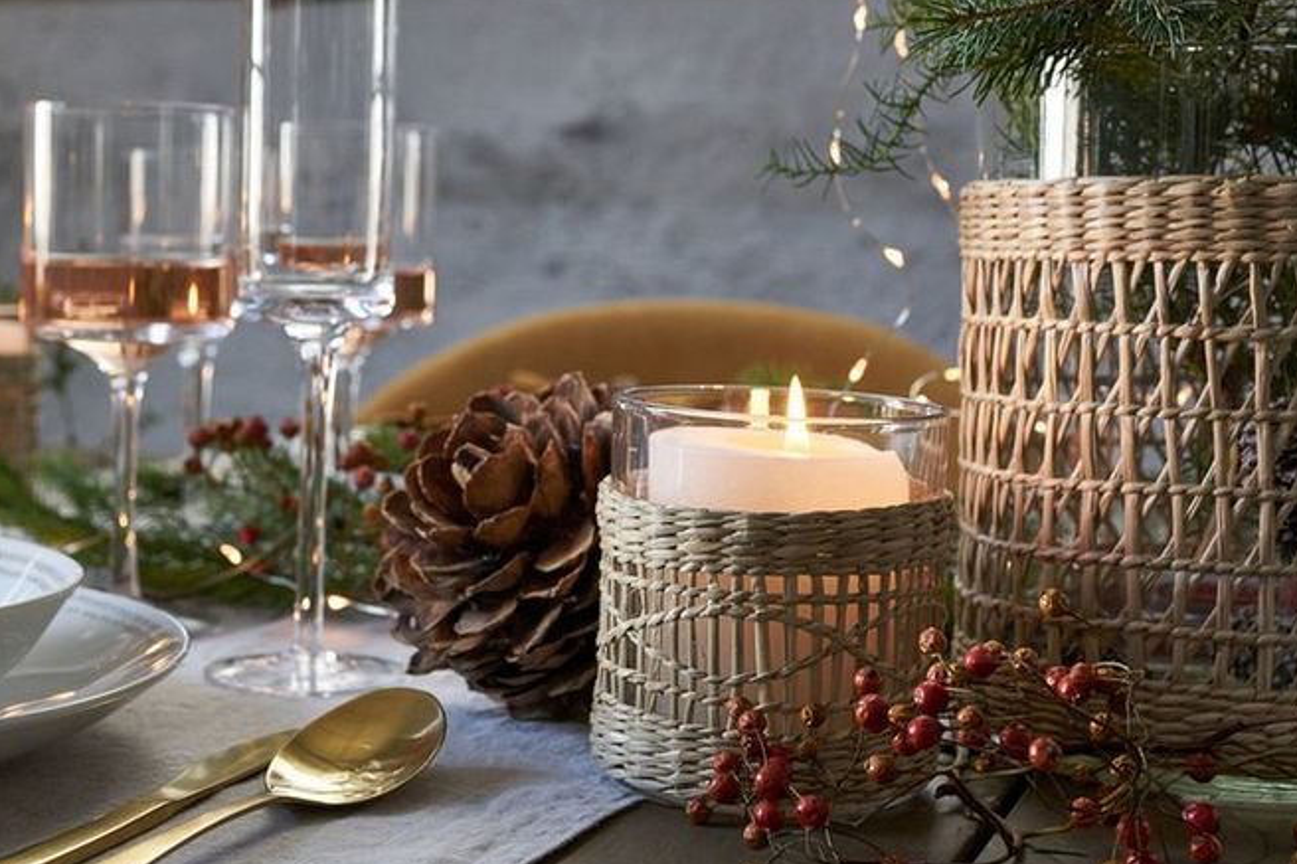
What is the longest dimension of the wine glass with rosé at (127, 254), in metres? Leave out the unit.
0.163

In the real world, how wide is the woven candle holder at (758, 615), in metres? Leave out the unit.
0.108

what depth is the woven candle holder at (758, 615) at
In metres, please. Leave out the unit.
0.818

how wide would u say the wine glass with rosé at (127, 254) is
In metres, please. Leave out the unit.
0.069

